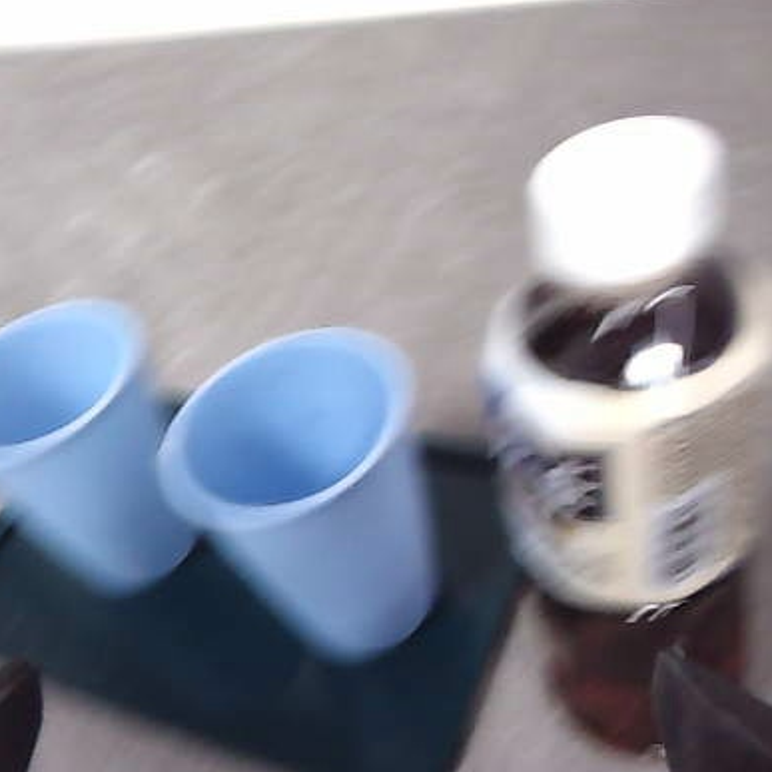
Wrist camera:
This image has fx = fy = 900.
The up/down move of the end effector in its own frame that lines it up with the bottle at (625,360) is 2.5 centimetres up.
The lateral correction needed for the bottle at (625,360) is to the right.
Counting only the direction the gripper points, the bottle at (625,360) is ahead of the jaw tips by 7.9 centimetres.
